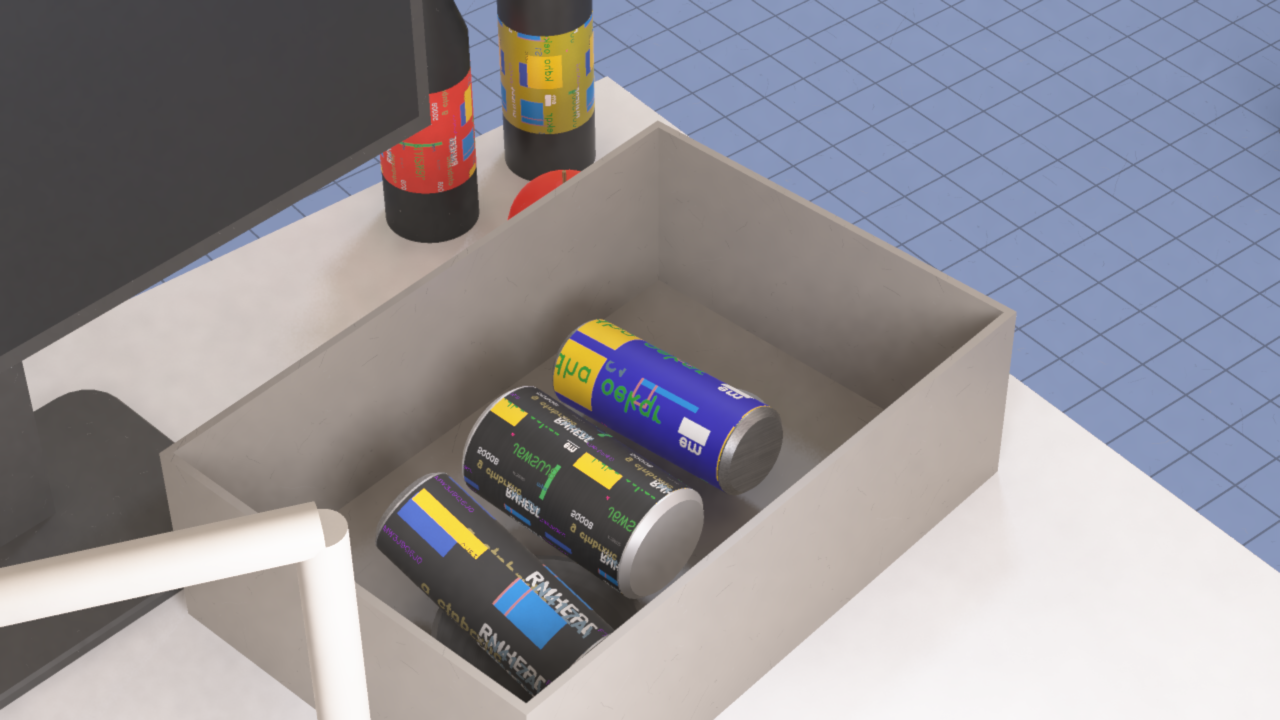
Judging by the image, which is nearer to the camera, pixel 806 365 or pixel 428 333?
pixel 428 333

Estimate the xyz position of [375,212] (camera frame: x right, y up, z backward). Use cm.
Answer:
(-16.9, 9.4, -165.4)

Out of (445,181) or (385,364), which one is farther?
(445,181)

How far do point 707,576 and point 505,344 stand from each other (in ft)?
0.951

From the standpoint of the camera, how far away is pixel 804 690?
135.2 centimetres

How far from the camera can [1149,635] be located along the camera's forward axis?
137.9 centimetres

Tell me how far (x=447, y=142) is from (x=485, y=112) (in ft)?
3.848

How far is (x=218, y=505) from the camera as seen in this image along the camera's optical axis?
4.260 feet

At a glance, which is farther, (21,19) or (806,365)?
(806,365)

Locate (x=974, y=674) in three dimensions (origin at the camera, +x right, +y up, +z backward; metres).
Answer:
(0.176, -0.165, -1.360)

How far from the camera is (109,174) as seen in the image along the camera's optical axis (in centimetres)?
133.1

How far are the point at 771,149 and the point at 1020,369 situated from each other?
0.410m

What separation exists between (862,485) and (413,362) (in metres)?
0.267

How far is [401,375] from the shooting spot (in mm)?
1436

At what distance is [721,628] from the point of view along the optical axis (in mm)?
1296

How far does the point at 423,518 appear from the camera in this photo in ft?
4.346

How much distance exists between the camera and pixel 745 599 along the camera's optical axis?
130.2cm
